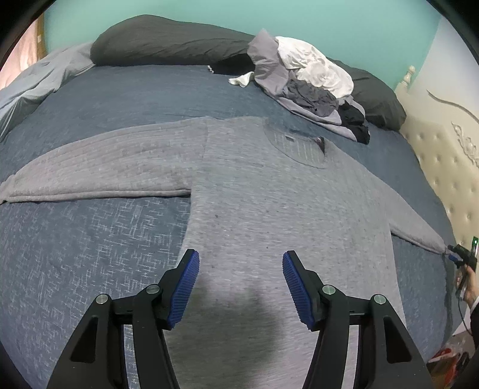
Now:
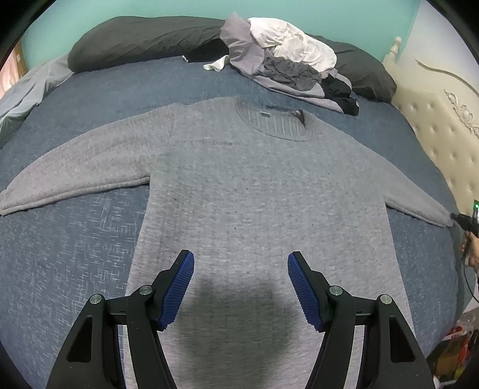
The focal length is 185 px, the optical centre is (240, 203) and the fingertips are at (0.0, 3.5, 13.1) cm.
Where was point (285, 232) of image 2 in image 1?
[309, 254]
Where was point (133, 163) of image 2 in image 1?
[169, 173]
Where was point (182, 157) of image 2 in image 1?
[219, 174]
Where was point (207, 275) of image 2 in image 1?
[240, 289]
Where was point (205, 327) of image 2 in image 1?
[236, 336]
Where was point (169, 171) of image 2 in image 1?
[209, 187]
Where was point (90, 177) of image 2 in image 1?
[118, 180]
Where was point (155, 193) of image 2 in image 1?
[199, 209]
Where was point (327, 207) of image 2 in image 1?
[343, 232]
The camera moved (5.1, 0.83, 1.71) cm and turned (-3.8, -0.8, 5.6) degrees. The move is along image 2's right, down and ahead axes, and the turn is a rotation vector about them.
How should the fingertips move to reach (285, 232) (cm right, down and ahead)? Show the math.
Same point in image 1: (309, 254)
Lens distortion: too large to triangulate
Depth: about 23.8 cm
Right of the camera: about 6.0 cm
Down from the camera: about 3.8 cm
Offset = (right, down, depth) - fingertips = (6.0, 3.8, 23.8) - (0.0, 3.5, 13.1) = (6.0, 0.3, 10.7) cm
Is that point where the fingertips would close? no
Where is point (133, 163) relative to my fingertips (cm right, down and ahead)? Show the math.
Same point in image 1: (169, 173)
Lens distortion: too large to triangulate
Depth: about 23.4 cm
Right of the camera: about -15.6 cm
Down from the camera: about -5.9 cm
Offset = (right, down, depth) - fingertips = (-15.6, -5.9, 23.4) - (0.0, 3.5, 13.1) = (-15.6, -9.4, 10.3) cm
Is that point where the fingertips would close? no
